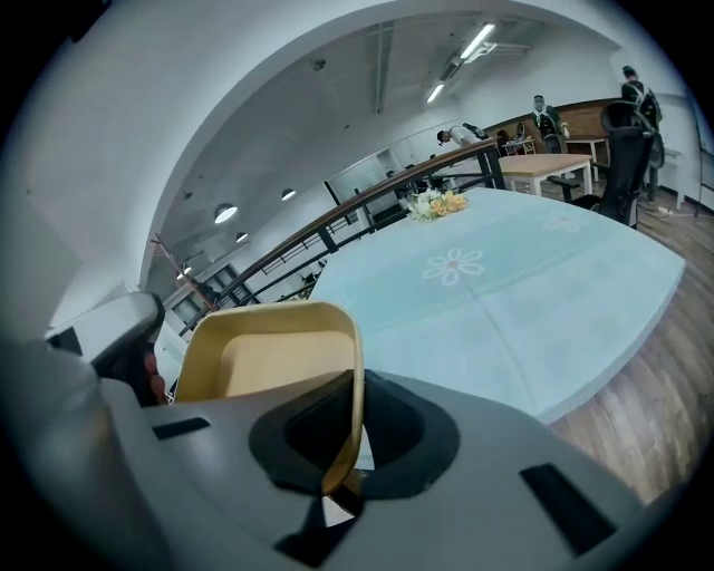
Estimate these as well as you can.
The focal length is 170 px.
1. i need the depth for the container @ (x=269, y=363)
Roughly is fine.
15 cm
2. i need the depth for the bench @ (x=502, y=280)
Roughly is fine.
27 cm
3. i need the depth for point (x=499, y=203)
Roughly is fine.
51 cm
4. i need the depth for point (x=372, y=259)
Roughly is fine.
67 cm
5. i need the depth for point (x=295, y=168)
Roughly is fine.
488 cm
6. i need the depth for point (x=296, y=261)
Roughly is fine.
720 cm
